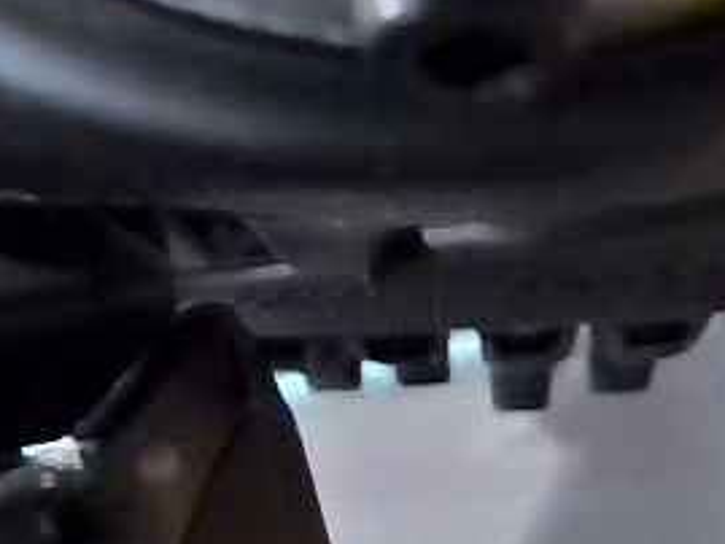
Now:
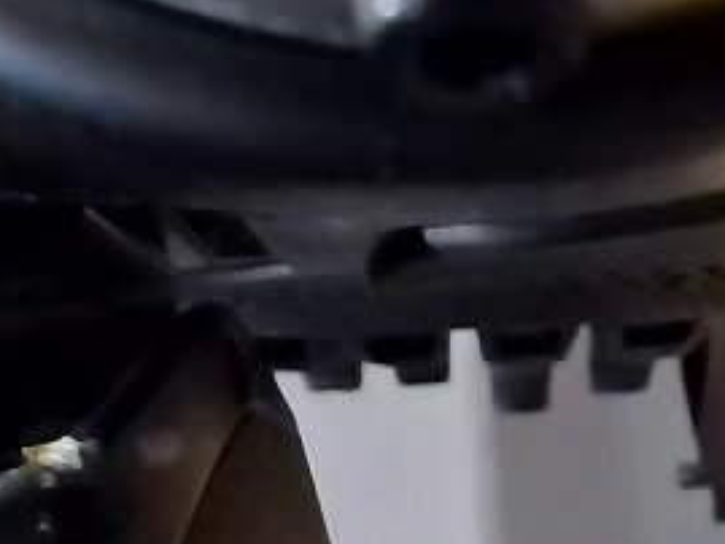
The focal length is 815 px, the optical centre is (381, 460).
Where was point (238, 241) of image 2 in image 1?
on the gripper
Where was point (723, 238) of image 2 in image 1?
on the gripper
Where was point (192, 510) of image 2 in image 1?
on the gripper
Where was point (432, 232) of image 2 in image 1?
on the gripper
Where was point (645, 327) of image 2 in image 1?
on the gripper
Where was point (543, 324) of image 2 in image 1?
on the gripper
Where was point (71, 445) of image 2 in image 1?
on the gripper
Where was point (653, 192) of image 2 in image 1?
on the gripper
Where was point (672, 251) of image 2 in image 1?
on the gripper
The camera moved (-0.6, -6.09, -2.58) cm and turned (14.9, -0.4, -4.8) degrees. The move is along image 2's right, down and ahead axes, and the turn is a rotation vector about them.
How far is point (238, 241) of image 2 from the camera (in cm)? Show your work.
Match in image 1: it moves with the camera, so can't triangulate
Depth ≈ 7.6 cm
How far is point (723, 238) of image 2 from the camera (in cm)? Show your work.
Match in image 1: it moves with the camera, so can't triangulate
Depth ≈ 6.8 cm
